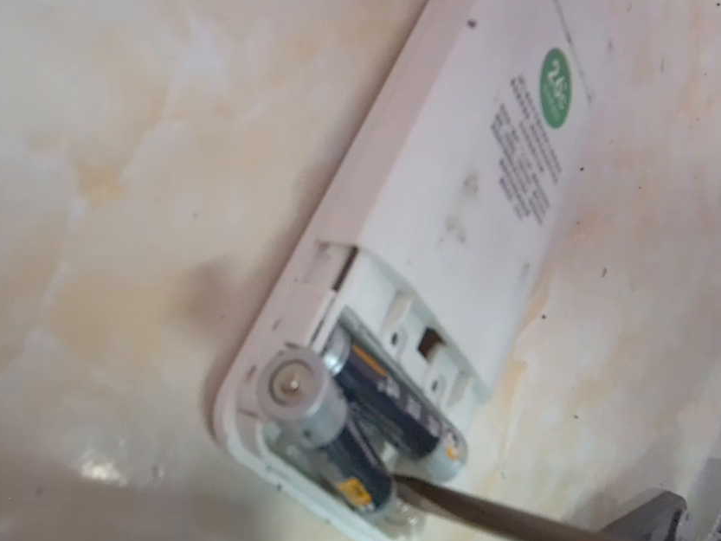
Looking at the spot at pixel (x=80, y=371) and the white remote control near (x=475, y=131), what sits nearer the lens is the spot at pixel (x=80, y=371).
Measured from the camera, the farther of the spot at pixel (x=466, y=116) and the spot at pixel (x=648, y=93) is the spot at pixel (x=648, y=93).
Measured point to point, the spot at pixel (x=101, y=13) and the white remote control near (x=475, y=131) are sixty-nine millimetres apart.
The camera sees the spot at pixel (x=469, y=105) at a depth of one hundred twelve millimetres.
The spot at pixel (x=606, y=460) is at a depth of two hundred thirty-two millimetres.
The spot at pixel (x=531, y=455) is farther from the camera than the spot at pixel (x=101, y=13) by one hundred nine millimetres.
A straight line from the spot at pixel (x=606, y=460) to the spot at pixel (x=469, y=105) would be one hundred sixty-nine millimetres long.
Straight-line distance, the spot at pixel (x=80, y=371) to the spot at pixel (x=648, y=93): two hundred twenty-one millimetres.
